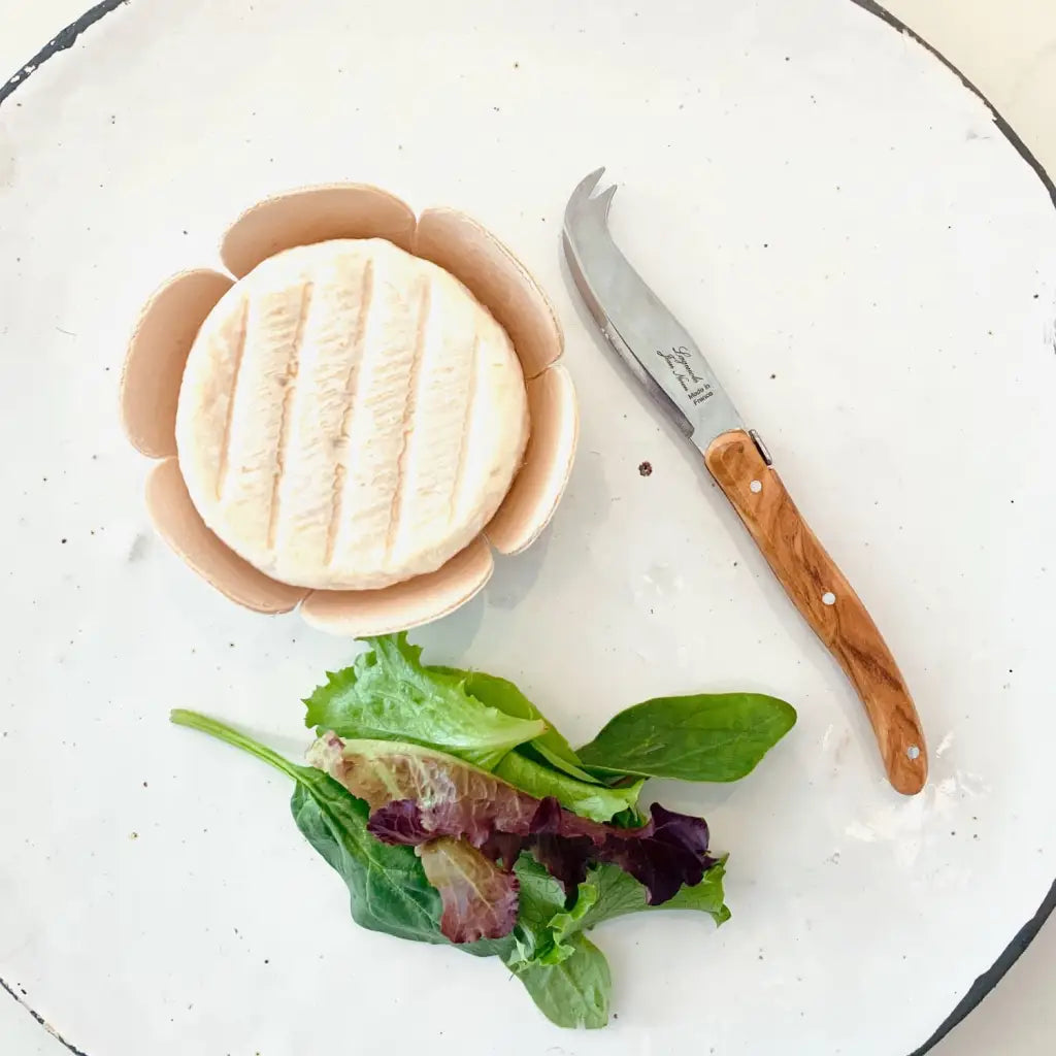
### How much is the distance from the salad greens at column 510, row 811 to the flower-shaped ceramic dish at column 429, row 244 in cm?
Around 18 cm, point to point.

### please estimate depth for the red-tinged lettuce leaf at column 508, row 817
In cm, please.
I'd estimate 47 cm.

### How far from the camera would you say the point at column 320, row 687 is in cm?
Around 49 cm.

### From this vantage point, how far off is the salad greens at column 510, row 811 in cm?
It's roughly 47 cm from the lens.

